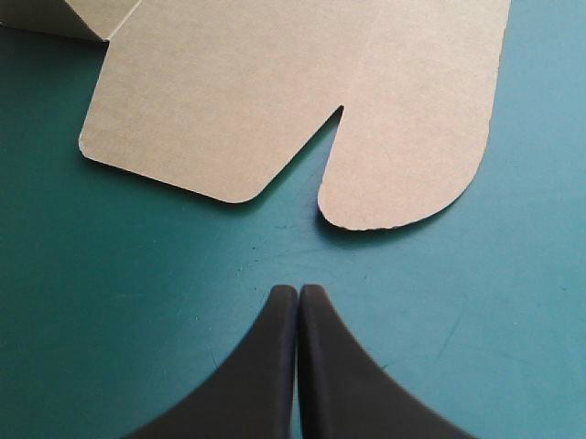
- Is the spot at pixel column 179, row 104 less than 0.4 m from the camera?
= yep
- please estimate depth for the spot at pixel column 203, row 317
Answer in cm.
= 24.2
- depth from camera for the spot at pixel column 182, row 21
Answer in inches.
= 13.9
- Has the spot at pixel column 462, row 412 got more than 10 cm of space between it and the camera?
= yep
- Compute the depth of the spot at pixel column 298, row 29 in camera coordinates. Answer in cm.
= 35.5
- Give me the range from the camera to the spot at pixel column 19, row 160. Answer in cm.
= 28.5
